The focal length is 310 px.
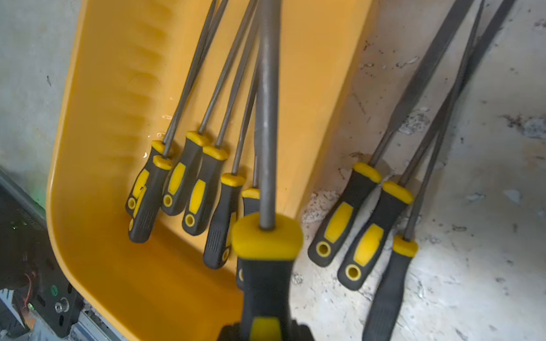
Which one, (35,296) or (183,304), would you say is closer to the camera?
(183,304)

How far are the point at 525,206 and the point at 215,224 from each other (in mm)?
167

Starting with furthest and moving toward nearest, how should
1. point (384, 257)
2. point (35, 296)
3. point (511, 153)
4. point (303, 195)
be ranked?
point (35, 296)
point (384, 257)
point (511, 153)
point (303, 195)

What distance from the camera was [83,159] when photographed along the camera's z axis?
19.5cm

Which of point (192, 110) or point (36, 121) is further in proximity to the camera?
point (36, 121)

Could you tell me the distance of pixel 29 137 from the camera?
30.5cm

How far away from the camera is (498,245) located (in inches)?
6.27

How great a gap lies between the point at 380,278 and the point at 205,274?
116 mm

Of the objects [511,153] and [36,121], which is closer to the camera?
[511,153]

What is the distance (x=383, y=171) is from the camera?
17.7 cm

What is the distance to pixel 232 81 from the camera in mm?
207

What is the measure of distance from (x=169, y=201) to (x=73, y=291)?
148mm

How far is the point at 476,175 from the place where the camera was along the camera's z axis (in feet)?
0.529

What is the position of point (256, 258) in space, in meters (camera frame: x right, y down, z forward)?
(-0.004, 0.021, 0.077)

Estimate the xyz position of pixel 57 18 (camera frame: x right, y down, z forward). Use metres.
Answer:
(-0.210, -0.138, 0.282)

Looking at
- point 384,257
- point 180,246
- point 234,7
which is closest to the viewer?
point 384,257

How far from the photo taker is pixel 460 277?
0.543ft

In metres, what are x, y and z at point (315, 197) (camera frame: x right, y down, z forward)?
(0.026, 0.016, 0.193)

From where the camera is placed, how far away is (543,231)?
0.501 ft

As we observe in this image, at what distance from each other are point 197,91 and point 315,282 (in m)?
0.145

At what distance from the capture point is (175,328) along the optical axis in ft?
0.572

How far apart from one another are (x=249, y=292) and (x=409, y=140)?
0.130 m
